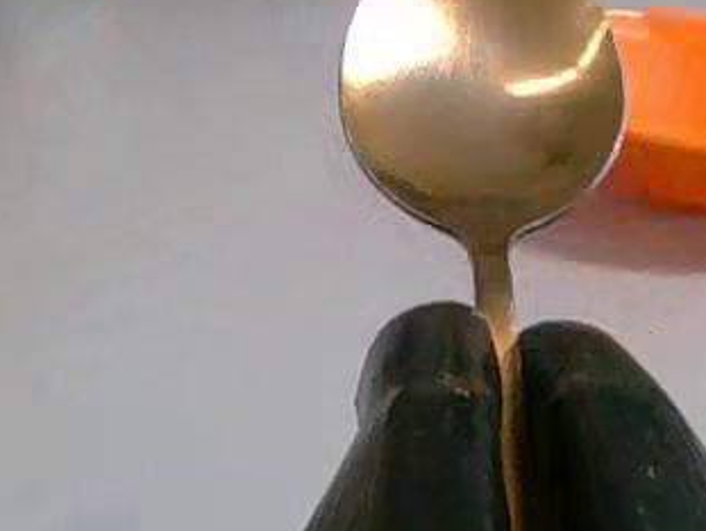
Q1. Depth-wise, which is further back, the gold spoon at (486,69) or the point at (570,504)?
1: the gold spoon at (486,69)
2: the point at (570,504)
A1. 1

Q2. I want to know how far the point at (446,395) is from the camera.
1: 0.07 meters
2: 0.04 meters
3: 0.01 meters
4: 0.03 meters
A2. 1

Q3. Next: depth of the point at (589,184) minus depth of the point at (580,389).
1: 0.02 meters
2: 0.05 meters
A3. 2

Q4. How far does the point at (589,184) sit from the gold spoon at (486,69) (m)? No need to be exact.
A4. 0.02 meters

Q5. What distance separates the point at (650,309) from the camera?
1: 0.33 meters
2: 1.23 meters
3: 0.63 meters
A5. 1

